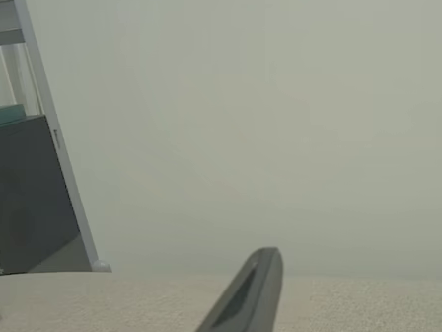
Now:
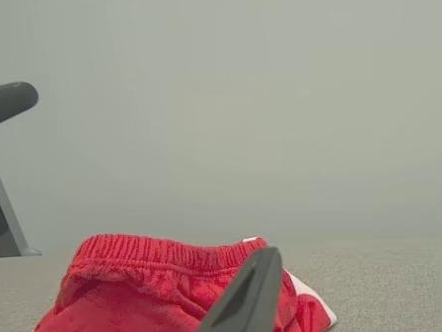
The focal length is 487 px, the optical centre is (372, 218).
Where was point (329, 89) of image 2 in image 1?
[400, 123]
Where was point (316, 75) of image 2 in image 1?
[388, 109]
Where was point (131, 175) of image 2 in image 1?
[201, 197]
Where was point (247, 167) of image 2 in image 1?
[313, 196]
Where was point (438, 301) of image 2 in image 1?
out of view
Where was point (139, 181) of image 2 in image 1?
[208, 203]
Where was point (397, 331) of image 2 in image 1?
out of view
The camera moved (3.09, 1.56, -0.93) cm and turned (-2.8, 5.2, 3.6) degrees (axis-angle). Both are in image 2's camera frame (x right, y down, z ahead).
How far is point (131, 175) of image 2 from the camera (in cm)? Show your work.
Match in image 1: (201, 197)
Lens distortion: small
With the camera's turn undone = (201, 197) rotated by (2.8, -5.2, -3.6) degrees = (147, 185)
Shift in x = 147 − 131 = 16 px
Pixels from centre = 147 − 372 = -225 px
Depth = (focal length × move right − pixels from centre × move ahead) ÷ shift = (487 × 3.09 − (-225) × (-0.93)) ÷ 16 = (1504.83 − 209.25) ÷ 16 = 1295.58 ÷ 16 = 81.0 cm
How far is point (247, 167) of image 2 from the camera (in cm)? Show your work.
Match in image 1: (313, 196)
Lens distortion: small
With the camera's turn undone = (313, 196) rotated by (2.8, -5.2, -3.6) degrees = (265, 177)
Shift in x = 265 − 247 = 18 px
Pixels from centre = 265 − 372 = -107 px
Depth = (focal length × move right − pixels from centre × move ahead) ÷ shift = (487 × 3.09 − (-107) × (-0.93)) ÷ 18 = (1504.83 − 99.51) ÷ 18 = 1405.32 ÷ 18 = 78.1 cm
